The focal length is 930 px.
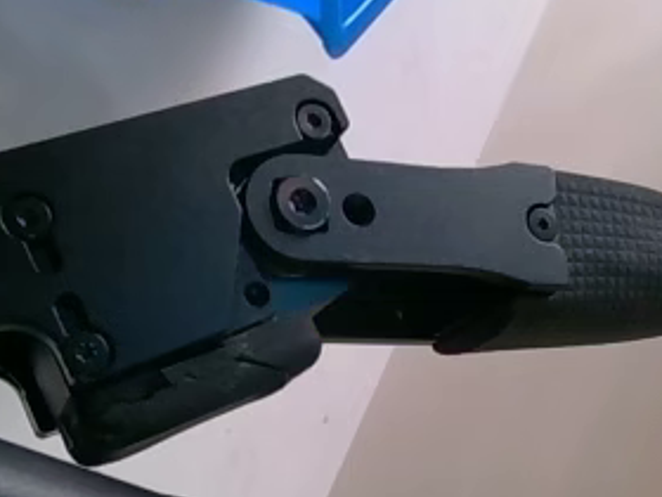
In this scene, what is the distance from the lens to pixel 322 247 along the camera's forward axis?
8.7 centimetres

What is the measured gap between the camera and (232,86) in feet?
1.010

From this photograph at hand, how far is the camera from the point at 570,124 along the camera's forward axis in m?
0.702

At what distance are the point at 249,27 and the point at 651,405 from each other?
1.501 feet

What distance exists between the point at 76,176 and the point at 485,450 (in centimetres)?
60.0

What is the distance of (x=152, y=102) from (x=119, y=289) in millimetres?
200

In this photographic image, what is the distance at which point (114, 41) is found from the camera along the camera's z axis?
0.822 ft

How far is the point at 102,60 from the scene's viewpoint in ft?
0.814

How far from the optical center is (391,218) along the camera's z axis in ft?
0.298

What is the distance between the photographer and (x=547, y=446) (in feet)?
2.115

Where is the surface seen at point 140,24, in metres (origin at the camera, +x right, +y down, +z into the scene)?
(-0.051, -0.059, 0.259)

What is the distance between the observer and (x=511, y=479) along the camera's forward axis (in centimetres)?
64.2

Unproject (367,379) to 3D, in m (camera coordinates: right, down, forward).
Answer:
(0.024, 0.087, 0.609)

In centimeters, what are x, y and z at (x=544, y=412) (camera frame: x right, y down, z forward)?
(15.2, 11.7, 65.0)

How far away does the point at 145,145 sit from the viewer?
0.276ft

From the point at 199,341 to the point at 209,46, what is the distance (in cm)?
22.3

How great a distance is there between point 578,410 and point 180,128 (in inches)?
23.86
